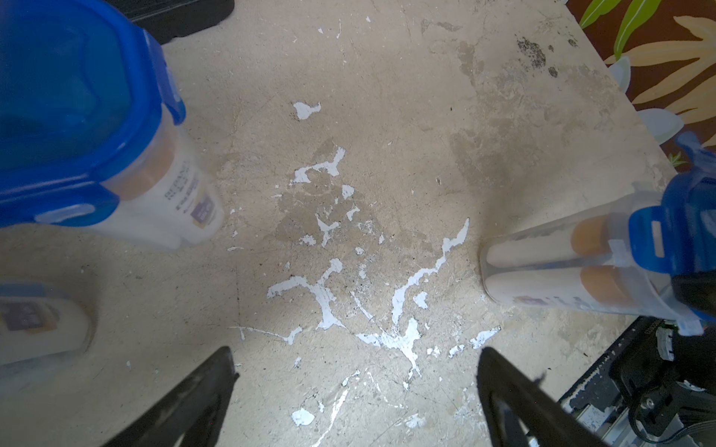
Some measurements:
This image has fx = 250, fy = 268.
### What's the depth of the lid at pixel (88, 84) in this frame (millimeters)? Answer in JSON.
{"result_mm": 90}

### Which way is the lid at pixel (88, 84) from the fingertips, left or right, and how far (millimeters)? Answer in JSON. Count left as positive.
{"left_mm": 96}

